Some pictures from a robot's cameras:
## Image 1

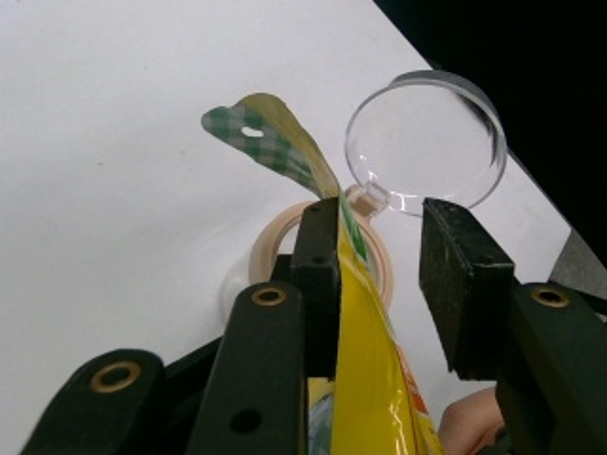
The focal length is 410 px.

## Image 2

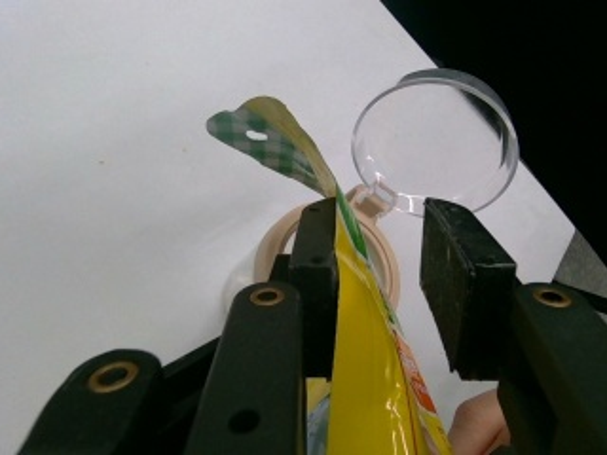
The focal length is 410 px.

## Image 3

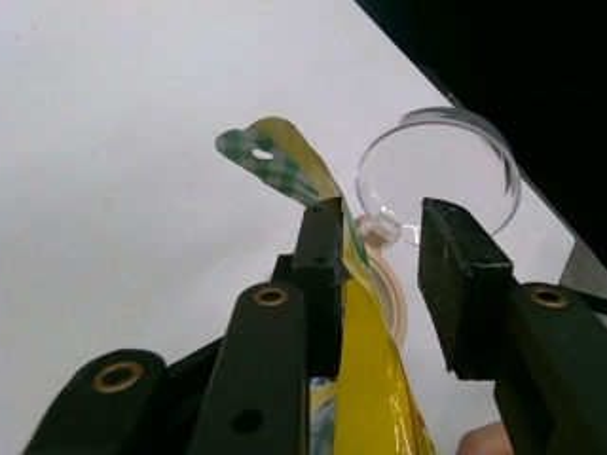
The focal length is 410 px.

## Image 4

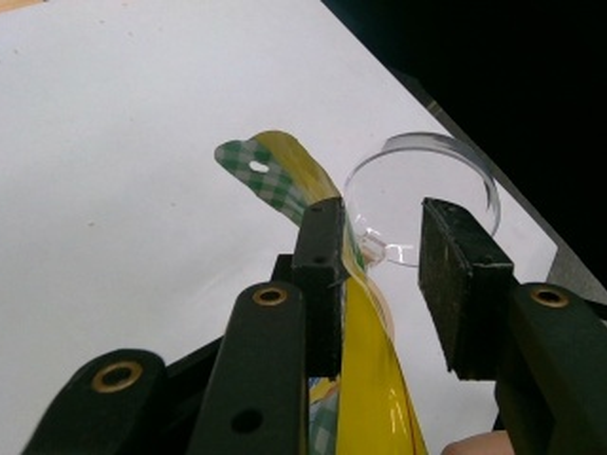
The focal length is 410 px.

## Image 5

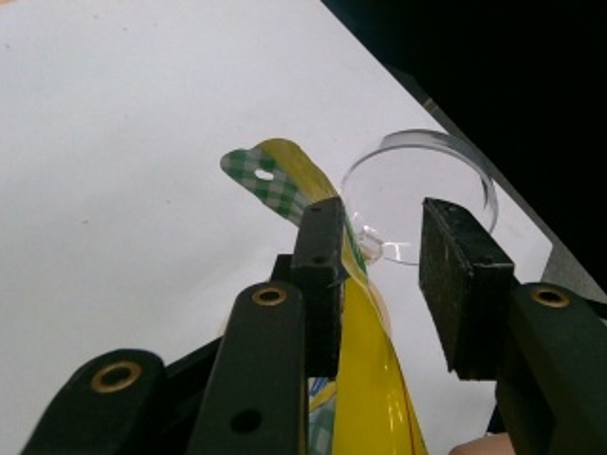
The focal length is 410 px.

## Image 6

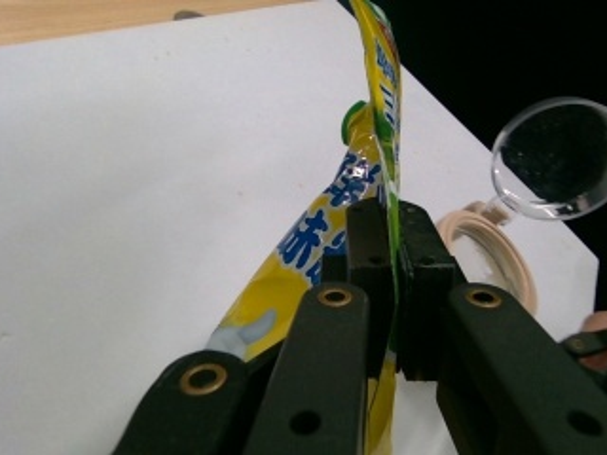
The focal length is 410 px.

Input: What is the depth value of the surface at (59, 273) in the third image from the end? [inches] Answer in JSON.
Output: {"value_in": 10.4}
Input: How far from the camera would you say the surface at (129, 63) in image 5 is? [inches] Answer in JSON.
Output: {"value_in": 13.4}
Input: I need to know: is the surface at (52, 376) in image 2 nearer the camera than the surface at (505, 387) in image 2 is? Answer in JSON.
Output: {"value": false}
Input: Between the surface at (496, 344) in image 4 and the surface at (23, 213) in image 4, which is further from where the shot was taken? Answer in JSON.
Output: {"value": "surface at (23, 213) in image 4"}
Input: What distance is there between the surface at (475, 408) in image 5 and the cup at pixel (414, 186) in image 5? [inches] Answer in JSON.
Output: {"value_in": 9.7}
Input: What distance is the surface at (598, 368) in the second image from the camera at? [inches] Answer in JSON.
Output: {"value_in": 2.1}
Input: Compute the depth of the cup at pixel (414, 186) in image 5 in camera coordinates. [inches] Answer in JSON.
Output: {"value_in": 7.9}
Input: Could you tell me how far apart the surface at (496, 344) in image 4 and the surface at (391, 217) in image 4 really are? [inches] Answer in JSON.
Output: {"value_in": 5.6}
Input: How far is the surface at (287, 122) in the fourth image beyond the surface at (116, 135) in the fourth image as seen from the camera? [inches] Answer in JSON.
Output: {"value_in": 2.8}
